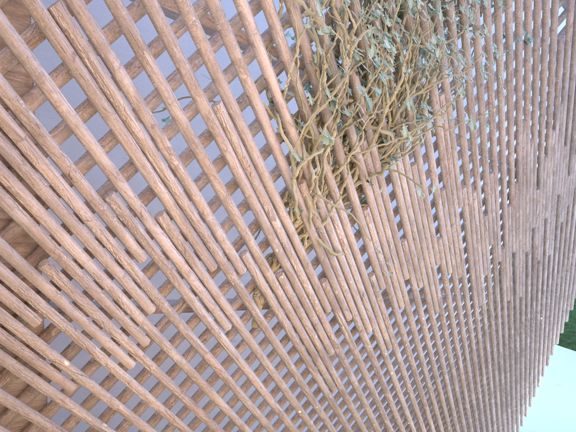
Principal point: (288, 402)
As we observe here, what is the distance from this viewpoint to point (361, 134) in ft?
5.41

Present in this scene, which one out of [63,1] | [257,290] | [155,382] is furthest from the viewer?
[155,382]

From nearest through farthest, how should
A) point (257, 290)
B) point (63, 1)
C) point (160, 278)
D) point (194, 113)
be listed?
point (63, 1), point (194, 113), point (257, 290), point (160, 278)

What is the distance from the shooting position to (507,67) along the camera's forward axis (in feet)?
6.88

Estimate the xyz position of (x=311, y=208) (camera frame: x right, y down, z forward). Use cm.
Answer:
(8, -67, 159)

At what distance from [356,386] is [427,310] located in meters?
0.69

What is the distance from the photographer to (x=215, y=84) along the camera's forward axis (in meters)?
1.23

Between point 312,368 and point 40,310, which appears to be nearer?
point 40,310

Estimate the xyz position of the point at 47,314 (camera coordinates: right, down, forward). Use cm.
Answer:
(-60, -22, 116)

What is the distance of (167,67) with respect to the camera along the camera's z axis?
242 cm

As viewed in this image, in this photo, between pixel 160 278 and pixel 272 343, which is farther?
pixel 160 278

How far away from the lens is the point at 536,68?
88.4 inches

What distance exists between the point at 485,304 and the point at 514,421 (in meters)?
2.03

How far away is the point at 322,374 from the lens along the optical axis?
6.81 feet

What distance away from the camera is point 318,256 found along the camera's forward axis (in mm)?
1762

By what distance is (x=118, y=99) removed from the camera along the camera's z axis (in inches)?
42.4

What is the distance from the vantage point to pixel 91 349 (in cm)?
128

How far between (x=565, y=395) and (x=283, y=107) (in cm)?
743

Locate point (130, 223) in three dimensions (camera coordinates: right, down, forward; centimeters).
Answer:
(-41, -47, 121)

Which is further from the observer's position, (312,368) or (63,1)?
(312,368)

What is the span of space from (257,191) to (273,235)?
0.50 ft

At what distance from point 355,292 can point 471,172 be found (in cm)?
100

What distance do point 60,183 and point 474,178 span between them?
1.99 meters
